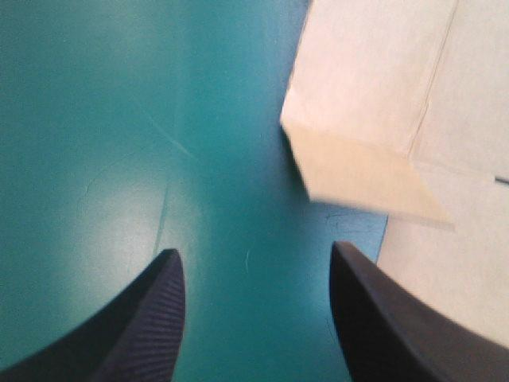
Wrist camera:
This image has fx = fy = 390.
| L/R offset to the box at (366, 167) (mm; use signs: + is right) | 83 |
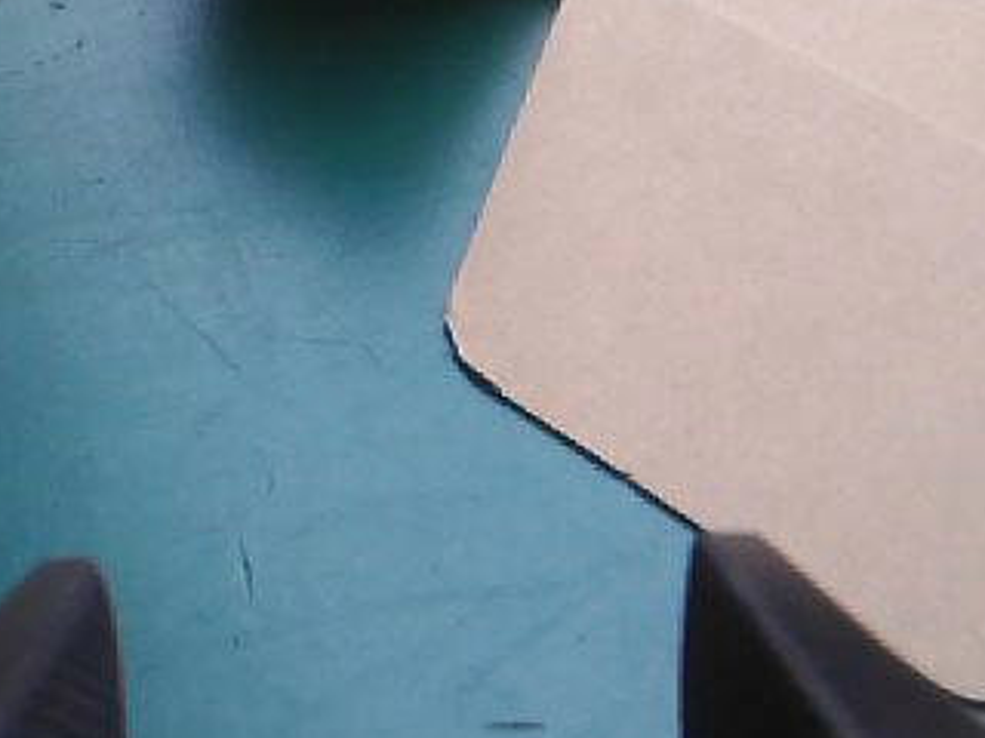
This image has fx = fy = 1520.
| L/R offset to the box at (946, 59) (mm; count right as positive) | 119 |
